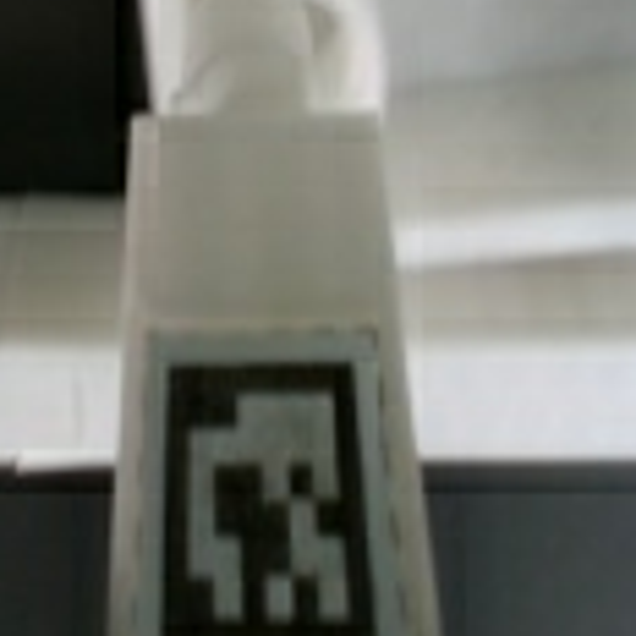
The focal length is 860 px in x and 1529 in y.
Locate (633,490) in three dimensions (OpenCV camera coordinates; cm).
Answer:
(8.7, 2.7, 25.4)

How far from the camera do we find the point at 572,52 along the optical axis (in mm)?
192

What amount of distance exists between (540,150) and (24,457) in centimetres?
12.1

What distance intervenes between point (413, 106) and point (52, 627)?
147 mm

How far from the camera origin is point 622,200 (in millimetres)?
190

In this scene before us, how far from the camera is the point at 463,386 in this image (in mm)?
191

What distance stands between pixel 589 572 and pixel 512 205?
0.10 metres

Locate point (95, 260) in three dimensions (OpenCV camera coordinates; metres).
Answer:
(-0.049, -0.007, 0.188)

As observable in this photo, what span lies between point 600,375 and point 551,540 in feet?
0.24

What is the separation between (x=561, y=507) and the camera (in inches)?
10.02

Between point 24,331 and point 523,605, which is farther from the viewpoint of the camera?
point 523,605

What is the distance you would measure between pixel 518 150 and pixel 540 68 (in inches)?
0.43

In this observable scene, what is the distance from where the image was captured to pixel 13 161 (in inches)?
7.53

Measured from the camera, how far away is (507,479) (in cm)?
24.8

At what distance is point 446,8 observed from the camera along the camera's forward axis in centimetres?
18.5

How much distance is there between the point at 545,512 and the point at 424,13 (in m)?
0.10

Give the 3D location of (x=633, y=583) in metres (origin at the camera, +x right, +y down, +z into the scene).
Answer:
(0.092, 0.044, 0.271)

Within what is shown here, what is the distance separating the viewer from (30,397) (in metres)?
0.18

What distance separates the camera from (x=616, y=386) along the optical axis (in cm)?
19.4
